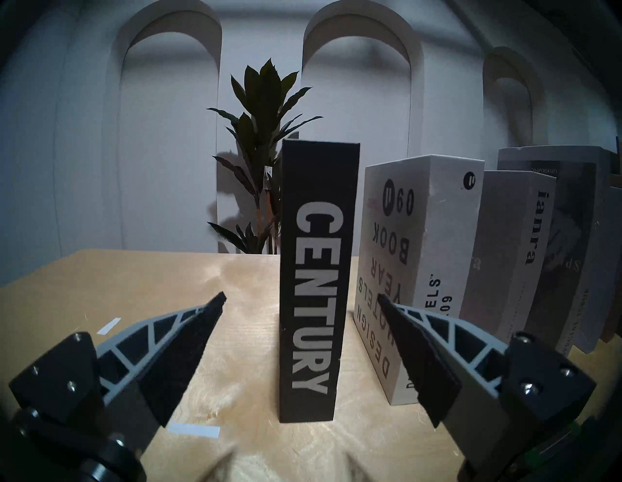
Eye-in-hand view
Input: What's the camera's distance to the CENTURY book near 314,286 in millimetres?
Output: 156 millimeters.
Input: how far the CENTURY book near 314,286 from the spot at 288,64
Measure in millimetres.
Output: 1570 millimeters.
Input: How far is the spot at 75,218 from me, looking through this camera in millimetres?
Output: 1372 millimeters.
Input: Would the spot at 454,236 be more than 300 millimeters from the camera in this shot? Return a boolean.
Output: False
Input: Range to the spot at 298,36 in millimetres?
Output: 1264 millimeters.
